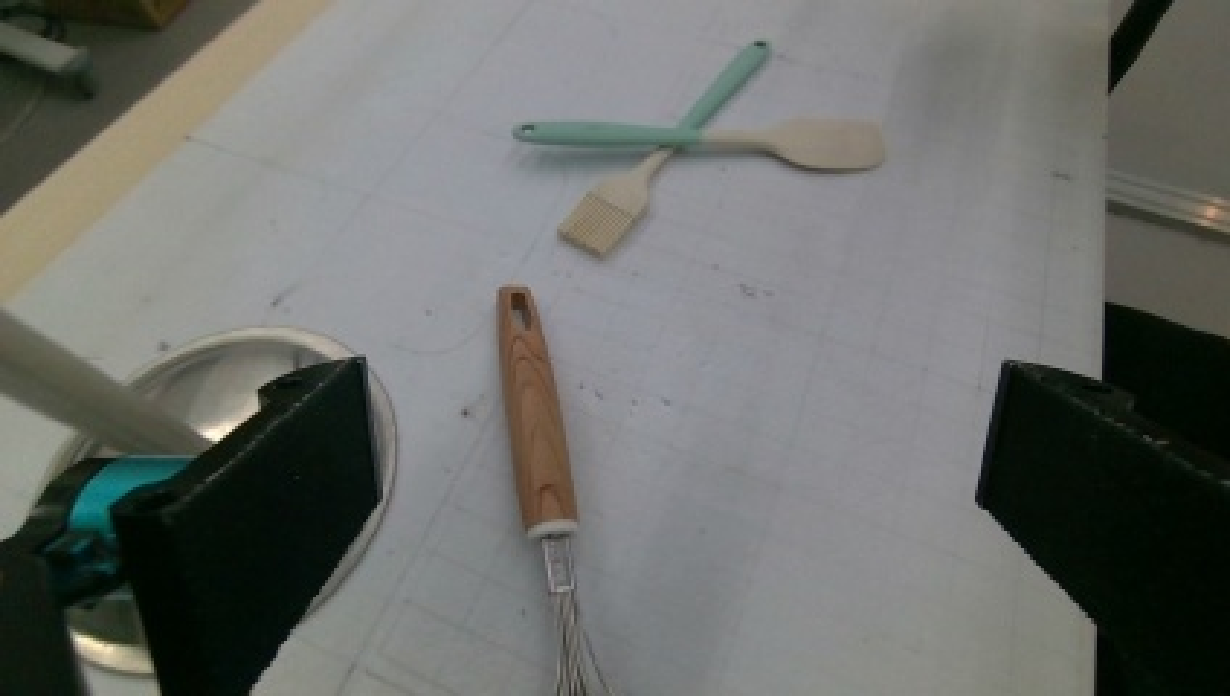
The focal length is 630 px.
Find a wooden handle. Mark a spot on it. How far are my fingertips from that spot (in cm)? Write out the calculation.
Where the fingertips would meet: pixel (669, 388), depth ≈ 11.4 cm
Wooden handle: pixel (532, 398), depth ≈ 26.1 cm
Forward = object depth - fingertip depth = 26.1 - 11.4 = 14.7 cm
Right of the fingertips ≈ -4.4 cm
Down from the fingertips ≈ 1.4 cm
Distance = √(forward² + right² + down²) = √(14.7² + (-4.4)² + 1.4²) = 15.4 cm
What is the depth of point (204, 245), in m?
0.331
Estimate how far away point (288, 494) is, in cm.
7.2
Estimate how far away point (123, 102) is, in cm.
134.6
